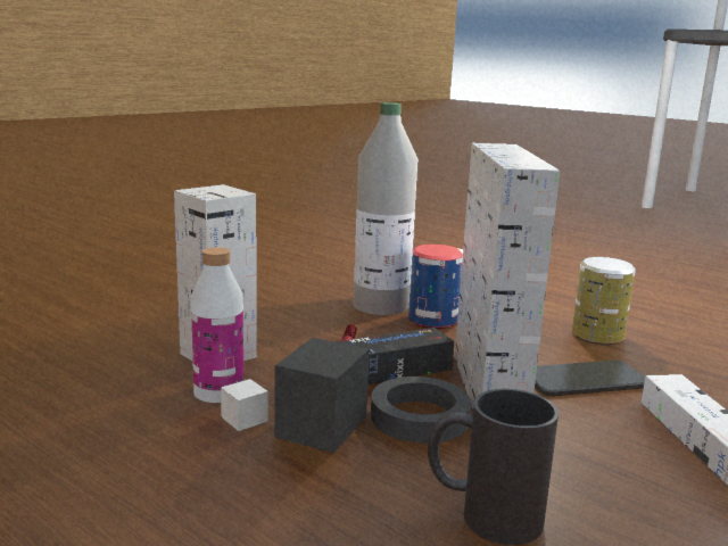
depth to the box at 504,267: 74 centimeters.
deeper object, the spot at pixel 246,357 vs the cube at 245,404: The spot at pixel 246,357.
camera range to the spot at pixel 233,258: 88 centimeters.
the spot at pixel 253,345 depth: 94 centimeters.
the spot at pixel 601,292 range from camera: 101 centimeters.
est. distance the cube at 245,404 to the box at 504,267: 30 centimeters.
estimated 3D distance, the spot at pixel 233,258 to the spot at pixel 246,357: 14 centimeters.
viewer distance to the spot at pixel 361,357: 76 centimeters.
